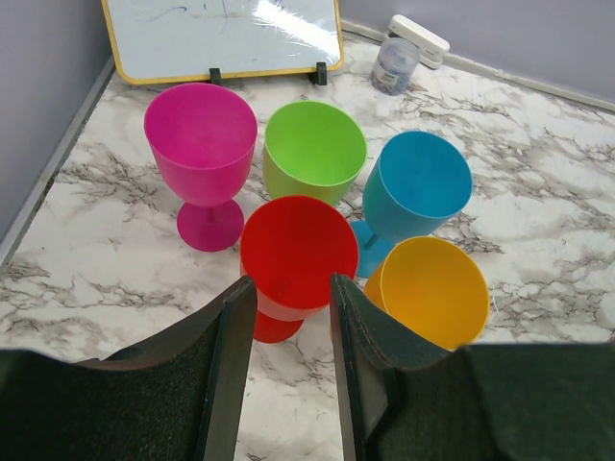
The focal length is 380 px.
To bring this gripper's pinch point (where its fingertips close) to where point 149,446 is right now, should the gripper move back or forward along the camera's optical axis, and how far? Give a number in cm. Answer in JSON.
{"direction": "back", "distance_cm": 9.3}

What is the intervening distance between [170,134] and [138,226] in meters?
0.14

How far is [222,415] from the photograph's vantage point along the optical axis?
0.09 m

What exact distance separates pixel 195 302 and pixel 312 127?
0.21m

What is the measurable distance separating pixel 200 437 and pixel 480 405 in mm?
60

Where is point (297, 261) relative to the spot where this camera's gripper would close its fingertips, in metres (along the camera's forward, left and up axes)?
(0.137, 0.003, -0.001)

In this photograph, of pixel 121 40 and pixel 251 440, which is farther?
pixel 121 40

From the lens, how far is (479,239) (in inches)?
19.32

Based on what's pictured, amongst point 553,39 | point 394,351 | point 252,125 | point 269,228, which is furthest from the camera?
point 553,39

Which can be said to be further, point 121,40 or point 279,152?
point 121,40

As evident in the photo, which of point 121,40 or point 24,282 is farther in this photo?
point 121,40

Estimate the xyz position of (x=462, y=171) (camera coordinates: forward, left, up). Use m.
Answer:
(0.320, -0.129, 0.055)

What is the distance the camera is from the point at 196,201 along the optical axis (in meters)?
0.32

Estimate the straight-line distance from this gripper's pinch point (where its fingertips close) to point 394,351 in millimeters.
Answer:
79

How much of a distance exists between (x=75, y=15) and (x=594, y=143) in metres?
0.78

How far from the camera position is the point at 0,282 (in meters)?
0.36

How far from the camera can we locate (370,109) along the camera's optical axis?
549 mm

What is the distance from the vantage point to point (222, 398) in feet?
0.29

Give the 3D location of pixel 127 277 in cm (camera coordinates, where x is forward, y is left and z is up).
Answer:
(38.6, 18.9, -4.3)

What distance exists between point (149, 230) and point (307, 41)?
0.33 meters

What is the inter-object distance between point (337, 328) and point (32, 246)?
0.40 m

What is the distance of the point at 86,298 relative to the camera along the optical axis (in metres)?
0.37

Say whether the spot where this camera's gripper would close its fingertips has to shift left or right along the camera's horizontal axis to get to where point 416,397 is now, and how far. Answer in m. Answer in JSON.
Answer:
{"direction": "right", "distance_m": 0.020}

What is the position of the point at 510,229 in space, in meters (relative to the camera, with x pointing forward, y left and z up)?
(0.507, -0.271, 0.009)

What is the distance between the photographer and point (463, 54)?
0.65 m

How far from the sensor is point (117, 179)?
428 mm

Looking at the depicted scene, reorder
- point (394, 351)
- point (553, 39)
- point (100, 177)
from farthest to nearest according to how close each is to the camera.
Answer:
point (553, 39) → point (100, 177) → point (394, 351)
